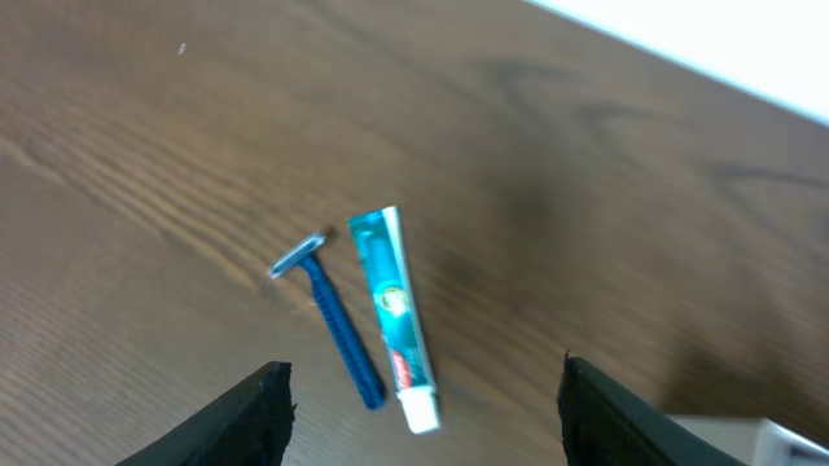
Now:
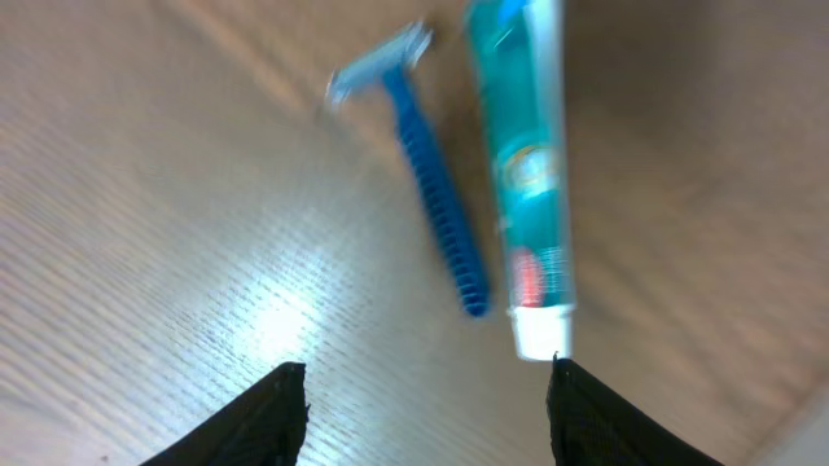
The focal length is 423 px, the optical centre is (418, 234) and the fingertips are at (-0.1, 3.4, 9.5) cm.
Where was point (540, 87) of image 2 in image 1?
[394, 256]
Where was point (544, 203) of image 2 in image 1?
[404, 320]
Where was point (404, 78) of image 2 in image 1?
[313, 260]
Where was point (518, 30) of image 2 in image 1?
[380, 229]
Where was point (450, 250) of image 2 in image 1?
[349, 363]
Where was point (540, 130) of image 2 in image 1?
[398, 280]
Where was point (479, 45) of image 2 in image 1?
[357, 239]
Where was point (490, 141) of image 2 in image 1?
[369, 290]
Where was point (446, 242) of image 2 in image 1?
[347, 358]
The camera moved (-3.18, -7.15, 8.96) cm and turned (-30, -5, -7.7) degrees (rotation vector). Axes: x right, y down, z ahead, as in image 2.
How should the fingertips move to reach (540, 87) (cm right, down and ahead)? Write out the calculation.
Match in image 1: (394, 256)
Lens distortion: small
Corrected for the turn = (394, 256) rotated by (30, 5, 7.7) degrees = (444, 18)
Shift in x = 444 − 540 = -96 px
Pixels from centre = 444 − 418 = 26 px
Depth = (focal length × move right − pixels from centre × move ahead) / shift = (423 × (-3.18) − 26 × 8.96) / (-96) = (-1345.14 − 232.96) / (-96) = -1578.1 / (-96) = 16.4 cm
Right of the camera = (x − centre x) × depth / focal length = (540 − 418) × 16.4 / 423 = 4.7 cm
Down from the camera = (y − centre y) × depth / focal length = (87 − 234) × 16.4 / 423 = -5.7 cm
From the fingertips = (right, down, depth) − fingertips = (4.7, -5.7, 16.4) − (-0.1, 3.4, 9.5) = (4.8, -9.1, 6.9) cm
Is that point where the fingertips would close? no
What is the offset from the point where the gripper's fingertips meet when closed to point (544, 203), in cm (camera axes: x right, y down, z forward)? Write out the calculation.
Match in image 1: (404, 320)
Lens distortion: small
Corrected for the turn = (404, 320) rotated by (30, 5, 7.7) degrees = (446, 93)
Shift in y = 93 − 203 = -110 px
Pixels from centre = 93 − 234 = -141 px
Depth = (focal length × move down − pixels from centre × move ahead) / shift = (423 × (-7.15) − (-141) × 8.96) / (-110) = (-3024.45 − (-1263.36)) / (-110) = -1761.09 / (-110) = 16.0 cm
Right of the camera = (x − centre x) × depth / focal length = (544 − 418) × 16.0 / 423 = 4.8 cm
Down from the camera = (y − centre y) × depth / focal length = (203 − 234) × 16.0 / 423 = -1.2 cm
From the fingertips = (right, down, depth) − fingertips = (4.8, -1.2, 16.0) − (-0.1, 3.4, 9.5) = (4.9, -4.6, 6.5) cm
Is that point where the fingertips would close? no
